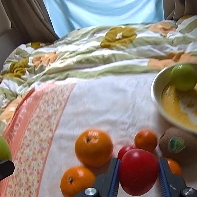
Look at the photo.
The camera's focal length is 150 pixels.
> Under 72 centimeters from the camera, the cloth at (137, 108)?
yes
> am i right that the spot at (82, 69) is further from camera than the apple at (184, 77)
yes
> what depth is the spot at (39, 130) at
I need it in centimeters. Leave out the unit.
34.7
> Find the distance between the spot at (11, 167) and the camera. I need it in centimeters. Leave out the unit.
14.7
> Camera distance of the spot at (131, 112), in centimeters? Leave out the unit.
28.9
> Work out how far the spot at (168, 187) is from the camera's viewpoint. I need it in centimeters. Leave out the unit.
6.9
